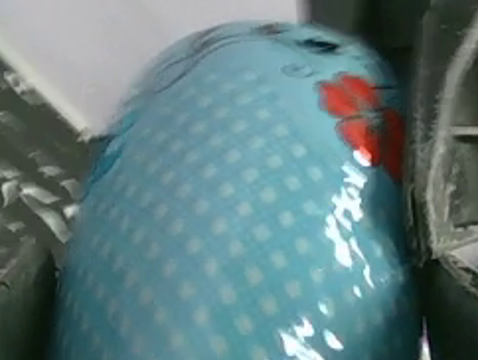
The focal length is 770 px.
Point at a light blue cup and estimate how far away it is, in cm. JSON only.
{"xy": [234, 355], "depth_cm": 11.2}
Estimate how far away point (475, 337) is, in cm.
11.7
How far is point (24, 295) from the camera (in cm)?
12.5
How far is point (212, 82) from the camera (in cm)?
14.6
